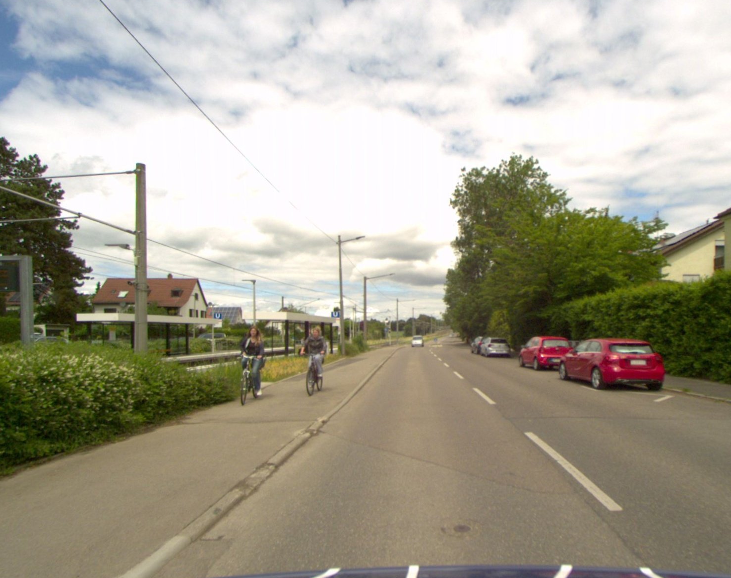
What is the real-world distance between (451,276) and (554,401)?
6447cm

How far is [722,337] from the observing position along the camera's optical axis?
11.8 m

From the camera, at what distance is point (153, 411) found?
845 centimetres

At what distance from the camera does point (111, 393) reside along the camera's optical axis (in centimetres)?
742

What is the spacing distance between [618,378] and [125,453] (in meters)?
10.9

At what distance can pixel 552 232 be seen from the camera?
2817cm

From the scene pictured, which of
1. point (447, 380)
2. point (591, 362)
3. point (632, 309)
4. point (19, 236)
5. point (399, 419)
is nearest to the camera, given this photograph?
point (399, 419)

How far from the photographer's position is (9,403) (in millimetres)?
5715

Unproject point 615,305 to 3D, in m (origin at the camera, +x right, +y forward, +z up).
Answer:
(11.32, 19.13, -0.76)

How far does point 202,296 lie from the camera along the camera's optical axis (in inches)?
2798

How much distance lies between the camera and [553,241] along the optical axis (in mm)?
25955

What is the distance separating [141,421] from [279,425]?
2321 mm

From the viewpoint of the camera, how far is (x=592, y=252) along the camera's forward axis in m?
24.8

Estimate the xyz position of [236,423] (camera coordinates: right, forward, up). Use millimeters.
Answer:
(-2403, 8777, -2628)

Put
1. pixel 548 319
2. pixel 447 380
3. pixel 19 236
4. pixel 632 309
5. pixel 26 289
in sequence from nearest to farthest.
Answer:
pixel 26 289 < pixel 447 380 < pixel 632 309 < pixel 548 319 < pixel 19 236

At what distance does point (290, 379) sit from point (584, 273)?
18803 millimetres

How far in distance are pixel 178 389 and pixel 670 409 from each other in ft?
34.0

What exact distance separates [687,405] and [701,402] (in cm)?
40

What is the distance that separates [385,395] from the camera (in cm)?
1241

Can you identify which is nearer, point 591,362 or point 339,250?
point 591,362

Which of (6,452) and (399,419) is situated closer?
(6,452)

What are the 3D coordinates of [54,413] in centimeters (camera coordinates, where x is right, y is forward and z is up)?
(-398, 622, -165)
